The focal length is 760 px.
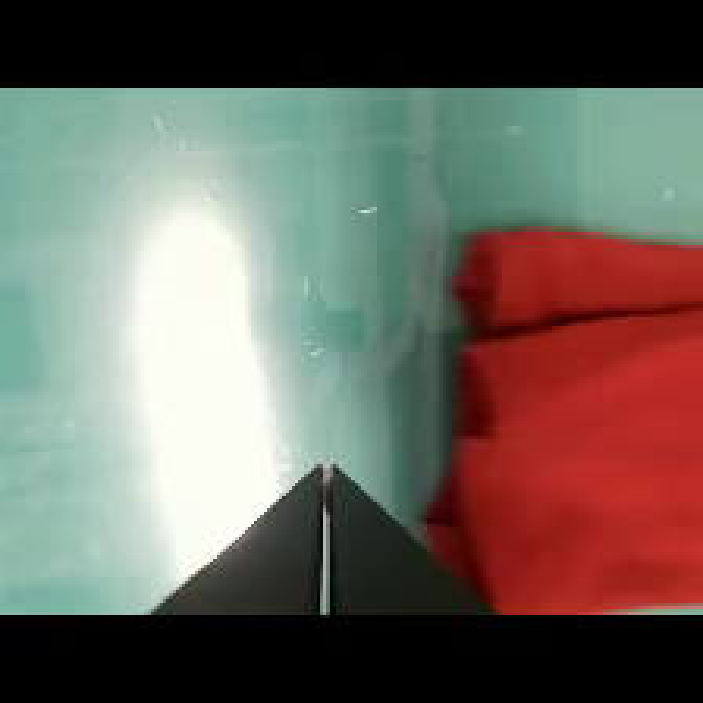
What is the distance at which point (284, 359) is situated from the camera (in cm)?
41.0

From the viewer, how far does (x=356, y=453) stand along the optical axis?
1.371ft

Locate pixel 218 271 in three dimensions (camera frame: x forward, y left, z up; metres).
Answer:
(0.403, 0.058, 0.049)

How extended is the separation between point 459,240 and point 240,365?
0.136m

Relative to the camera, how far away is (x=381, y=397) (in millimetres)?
414

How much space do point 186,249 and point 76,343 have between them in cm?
7.9

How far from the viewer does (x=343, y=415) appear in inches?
16.35

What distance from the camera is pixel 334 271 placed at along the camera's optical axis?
0.404 m

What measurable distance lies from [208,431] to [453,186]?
0.616 ft

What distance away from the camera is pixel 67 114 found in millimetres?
391

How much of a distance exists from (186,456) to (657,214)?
293 mm

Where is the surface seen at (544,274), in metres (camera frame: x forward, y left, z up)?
(0.394, -0.113, 0.047)

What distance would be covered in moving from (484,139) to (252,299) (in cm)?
15.1

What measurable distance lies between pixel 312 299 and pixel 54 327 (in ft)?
0.456

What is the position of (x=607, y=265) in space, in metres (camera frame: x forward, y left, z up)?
(0.396, -0.147, 0.052)

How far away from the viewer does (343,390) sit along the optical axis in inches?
16.27

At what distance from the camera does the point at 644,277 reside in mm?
397

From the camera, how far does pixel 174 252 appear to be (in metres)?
0.401
